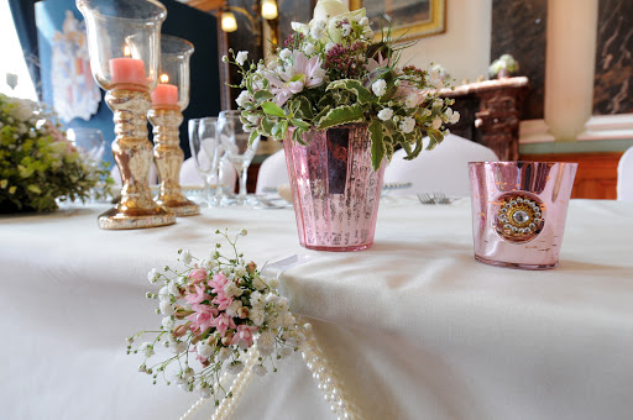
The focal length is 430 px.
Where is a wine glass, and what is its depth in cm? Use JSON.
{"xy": [236, 148], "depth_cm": 79.7}
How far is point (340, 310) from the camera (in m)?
0.335
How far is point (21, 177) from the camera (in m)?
0.749
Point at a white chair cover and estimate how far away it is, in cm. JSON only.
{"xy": [438, 167], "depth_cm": 124.8}
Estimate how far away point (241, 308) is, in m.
0.314
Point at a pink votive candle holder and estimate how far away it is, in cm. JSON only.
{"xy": [519, 211], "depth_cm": 34.9}
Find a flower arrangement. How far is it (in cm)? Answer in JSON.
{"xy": [215, 321], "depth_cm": 31.4}
